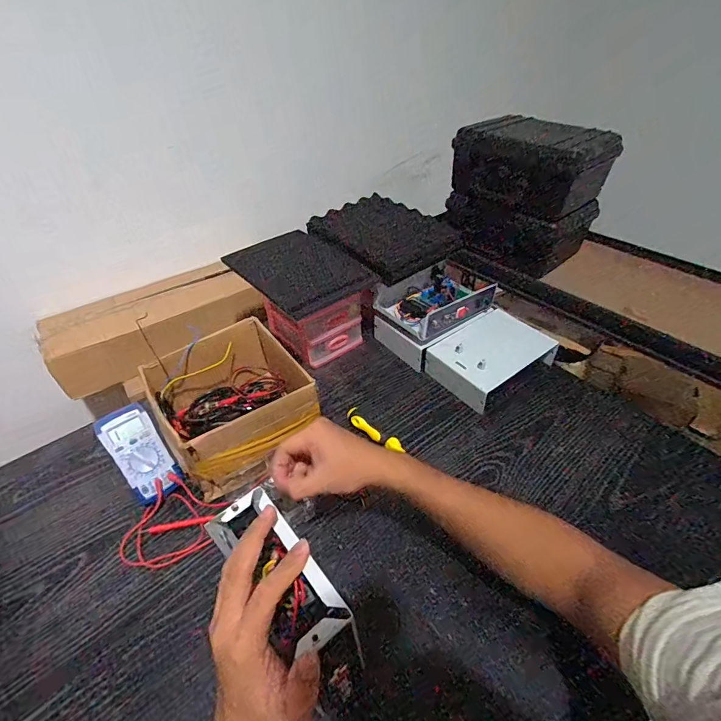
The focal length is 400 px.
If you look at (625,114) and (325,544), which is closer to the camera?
(325,544)

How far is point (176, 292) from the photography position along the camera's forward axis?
38.18 inches

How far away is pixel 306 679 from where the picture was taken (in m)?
0.27

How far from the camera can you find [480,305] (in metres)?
0.80

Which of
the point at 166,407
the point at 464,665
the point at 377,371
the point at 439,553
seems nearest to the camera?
the point at 464,665

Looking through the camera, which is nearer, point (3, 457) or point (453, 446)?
point (453, 446)

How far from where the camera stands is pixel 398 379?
0.78 meters

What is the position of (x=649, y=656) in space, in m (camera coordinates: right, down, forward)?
(0.217, 0.222, 0.301)

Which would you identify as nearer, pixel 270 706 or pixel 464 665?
pixel 270 706

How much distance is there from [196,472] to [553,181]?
0.80 metres

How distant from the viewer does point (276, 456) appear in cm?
45.9

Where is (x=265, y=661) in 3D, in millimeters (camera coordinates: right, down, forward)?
(-69, 220, 293)

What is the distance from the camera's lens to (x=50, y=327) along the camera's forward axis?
921mm

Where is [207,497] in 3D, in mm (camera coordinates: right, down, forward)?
(-220, 196, 576)

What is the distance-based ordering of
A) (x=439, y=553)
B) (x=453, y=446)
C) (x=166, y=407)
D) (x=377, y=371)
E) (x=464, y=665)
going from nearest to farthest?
(x=464, y=665), (x=439, y=553), (x=166, y=407), (x=453, y=446), (x=377, y=371)

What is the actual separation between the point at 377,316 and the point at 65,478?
1.941ft

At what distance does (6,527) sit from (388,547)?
0.52 meters

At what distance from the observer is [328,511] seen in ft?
1.83

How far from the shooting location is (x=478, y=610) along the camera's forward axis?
0.47 metres

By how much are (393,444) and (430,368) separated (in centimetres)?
19.0

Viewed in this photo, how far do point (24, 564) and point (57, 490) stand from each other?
122 millimetres

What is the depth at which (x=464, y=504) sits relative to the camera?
449 mm

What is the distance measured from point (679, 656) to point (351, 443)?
32.2 cm
